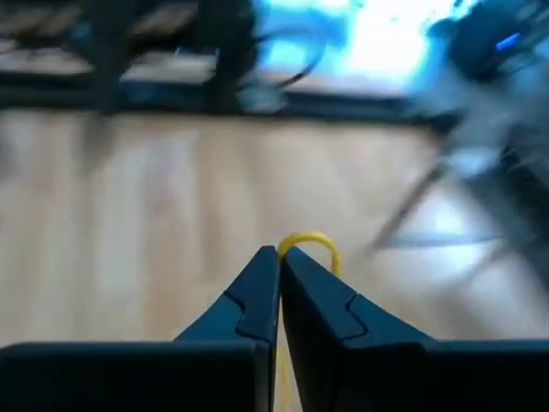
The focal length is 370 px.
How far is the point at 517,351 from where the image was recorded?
3.7 cm

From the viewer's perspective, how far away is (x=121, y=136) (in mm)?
466

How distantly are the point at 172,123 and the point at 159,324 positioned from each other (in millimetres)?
293

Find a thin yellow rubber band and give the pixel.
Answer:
[309,243]

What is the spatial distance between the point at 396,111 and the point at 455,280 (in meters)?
0.325

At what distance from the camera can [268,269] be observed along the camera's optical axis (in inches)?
3.46

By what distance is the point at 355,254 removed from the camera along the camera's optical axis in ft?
1.394

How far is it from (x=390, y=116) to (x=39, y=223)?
21.37 inches

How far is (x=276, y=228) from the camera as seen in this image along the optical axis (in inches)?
16.66

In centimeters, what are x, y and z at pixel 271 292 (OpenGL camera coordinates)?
(-0.1, -1.7, -7.6)

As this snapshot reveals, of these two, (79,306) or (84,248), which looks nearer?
(79,306)

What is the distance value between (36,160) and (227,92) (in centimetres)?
26.4

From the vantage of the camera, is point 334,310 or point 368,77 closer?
point 334,310

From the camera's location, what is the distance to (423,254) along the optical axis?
0.451 m

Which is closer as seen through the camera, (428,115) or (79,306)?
(79,306)

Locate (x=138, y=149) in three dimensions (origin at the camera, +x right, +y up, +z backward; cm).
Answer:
(-17.0, 7.1, -45.9)

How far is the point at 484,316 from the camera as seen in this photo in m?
0.410

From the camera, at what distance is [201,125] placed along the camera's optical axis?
52.3 cm
